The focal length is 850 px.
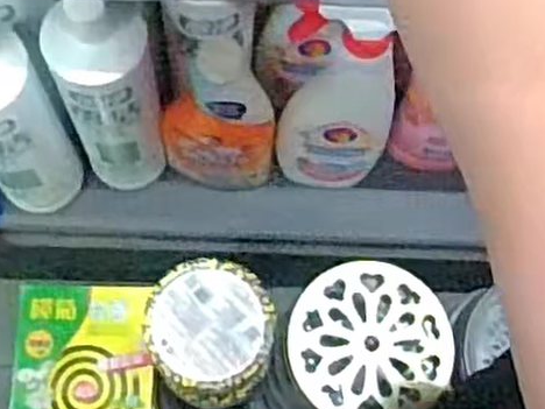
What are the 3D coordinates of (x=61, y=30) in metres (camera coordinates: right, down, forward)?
(-0.144, -0.118, 0.575)

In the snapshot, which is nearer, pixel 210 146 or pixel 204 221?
pixel 210 146

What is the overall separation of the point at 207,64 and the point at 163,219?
25.3 centimetres

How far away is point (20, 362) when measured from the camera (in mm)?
826

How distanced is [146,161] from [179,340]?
16.2cm

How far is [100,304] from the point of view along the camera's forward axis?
2.787 ft

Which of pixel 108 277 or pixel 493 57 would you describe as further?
pixel 108 277

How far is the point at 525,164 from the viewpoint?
0.272m

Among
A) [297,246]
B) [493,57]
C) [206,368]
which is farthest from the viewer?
[297,246]

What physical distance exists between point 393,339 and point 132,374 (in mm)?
274

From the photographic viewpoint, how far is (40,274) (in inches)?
33.02

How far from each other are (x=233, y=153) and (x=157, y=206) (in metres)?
0.140

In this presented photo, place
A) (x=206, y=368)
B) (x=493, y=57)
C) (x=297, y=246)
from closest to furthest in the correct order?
1. (x=493, y=57)
2. (x=206, y=368)
3. (x=297, y=246)

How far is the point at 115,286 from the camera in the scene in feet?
2.803

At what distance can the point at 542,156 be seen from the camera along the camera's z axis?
0.880ft

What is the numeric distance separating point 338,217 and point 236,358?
0.617 ft

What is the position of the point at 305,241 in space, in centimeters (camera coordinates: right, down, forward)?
(3.1, 3.6, 80.4)

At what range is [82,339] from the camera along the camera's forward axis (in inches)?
33.13

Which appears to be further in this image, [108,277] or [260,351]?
[108,277]

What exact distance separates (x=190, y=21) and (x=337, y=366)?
0.302 metres

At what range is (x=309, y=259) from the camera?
2.645 ft

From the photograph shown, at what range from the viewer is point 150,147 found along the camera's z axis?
2.335ft

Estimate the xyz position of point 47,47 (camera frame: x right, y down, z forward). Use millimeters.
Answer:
(-155, -108, 582)
